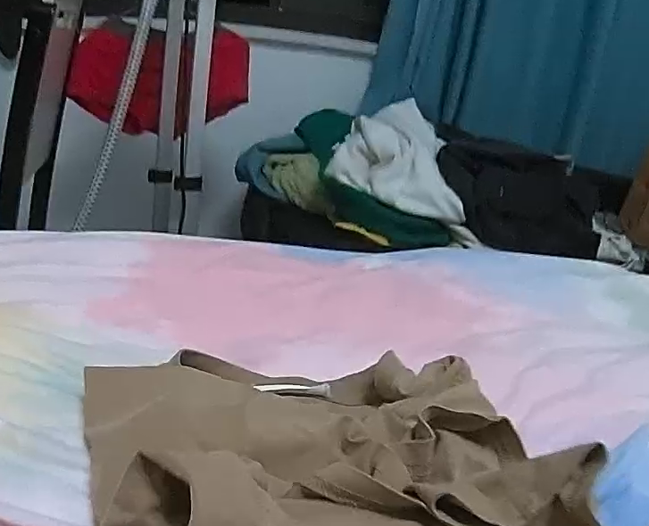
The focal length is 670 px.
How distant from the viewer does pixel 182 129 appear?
4.763 ft

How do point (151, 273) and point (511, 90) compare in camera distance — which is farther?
point (511, 90)

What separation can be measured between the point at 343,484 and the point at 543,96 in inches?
66.89

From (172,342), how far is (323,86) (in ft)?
4.802

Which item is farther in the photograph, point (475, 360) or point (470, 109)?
point (470, 109)

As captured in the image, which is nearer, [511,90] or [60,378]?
[60,378]

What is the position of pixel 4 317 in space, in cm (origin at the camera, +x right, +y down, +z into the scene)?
(-26.9, 3.8, 51.6)

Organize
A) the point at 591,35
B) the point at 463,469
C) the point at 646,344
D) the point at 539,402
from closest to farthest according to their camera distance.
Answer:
the point at 463,469
the point at 539,402
the point at 646,344
the point at 591,35

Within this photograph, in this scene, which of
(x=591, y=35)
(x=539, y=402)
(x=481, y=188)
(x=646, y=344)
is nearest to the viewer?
(x=539, y=402)

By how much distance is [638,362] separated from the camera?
661 millimetres

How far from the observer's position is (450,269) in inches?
29.91

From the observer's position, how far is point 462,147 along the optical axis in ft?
4.877

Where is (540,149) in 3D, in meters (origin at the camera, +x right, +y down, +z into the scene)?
(0.620, -0.345, 1.848)

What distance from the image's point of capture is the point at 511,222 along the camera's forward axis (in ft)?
4.500

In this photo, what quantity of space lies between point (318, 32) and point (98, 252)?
54.26 inches

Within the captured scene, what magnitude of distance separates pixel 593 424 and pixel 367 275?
29.1 centimetres

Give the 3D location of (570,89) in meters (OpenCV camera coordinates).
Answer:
(0.706, -0.524, 1.800)

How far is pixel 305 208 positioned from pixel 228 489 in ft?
4.339

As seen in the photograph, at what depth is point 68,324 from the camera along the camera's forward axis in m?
0.525

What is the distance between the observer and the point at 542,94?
70.89 inches

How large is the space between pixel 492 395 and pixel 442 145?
1030 mm

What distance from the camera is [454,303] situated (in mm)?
698

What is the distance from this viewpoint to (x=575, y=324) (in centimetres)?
71.2
